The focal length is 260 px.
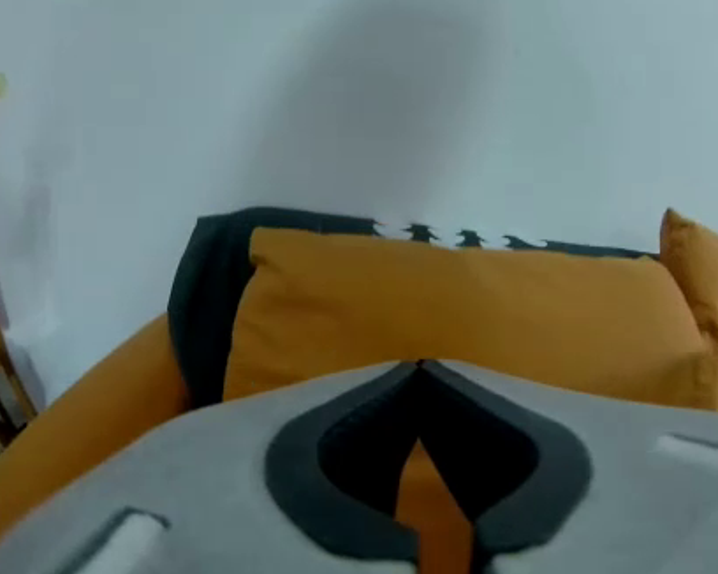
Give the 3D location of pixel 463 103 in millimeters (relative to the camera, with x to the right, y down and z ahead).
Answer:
(126, -234, 268)

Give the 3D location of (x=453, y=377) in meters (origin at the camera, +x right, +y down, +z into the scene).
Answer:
(0.034, 0.035, 0.095)

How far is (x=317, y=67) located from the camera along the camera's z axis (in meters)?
0.260

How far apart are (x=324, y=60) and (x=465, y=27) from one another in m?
0.195

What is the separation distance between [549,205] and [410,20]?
330 millimetres

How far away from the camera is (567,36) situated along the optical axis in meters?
0.208

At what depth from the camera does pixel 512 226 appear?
325mm

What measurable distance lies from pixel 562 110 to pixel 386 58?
271 millimetres

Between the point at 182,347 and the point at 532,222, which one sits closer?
the point at 182,347

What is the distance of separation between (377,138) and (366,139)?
0.013 metres

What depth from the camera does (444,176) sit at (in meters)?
0.305

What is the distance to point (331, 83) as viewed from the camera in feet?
0.878

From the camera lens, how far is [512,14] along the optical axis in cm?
20.9

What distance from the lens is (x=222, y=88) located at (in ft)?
0.891

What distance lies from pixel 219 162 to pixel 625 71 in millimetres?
673

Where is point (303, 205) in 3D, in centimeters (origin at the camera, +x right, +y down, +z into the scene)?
(-7.1, -9.9, 32.4)

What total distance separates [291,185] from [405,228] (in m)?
0.151

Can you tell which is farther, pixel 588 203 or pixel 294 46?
pixel 588 203

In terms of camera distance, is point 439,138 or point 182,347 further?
point 439,138

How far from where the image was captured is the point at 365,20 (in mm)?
233

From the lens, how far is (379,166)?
303mm
